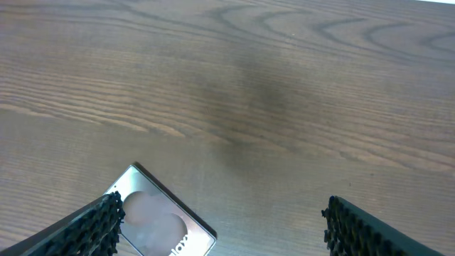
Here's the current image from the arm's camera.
Operator: Operator here: in the gripper camera, should I jog up or down to aim at the flat bronze-grey rectangular phone slab @ (160, 220)?
Robot: Down
Operator: Left or right: which way must the jaws travel to line up with the flat bronze-grey rectangular phone slab @ (160, 220)?
Robot: Left
Operator: how far in front of the tool tip is the flat bronze-grey rectangular phone slab @ (160, 220), along the approach
Robot: 15.5 cm
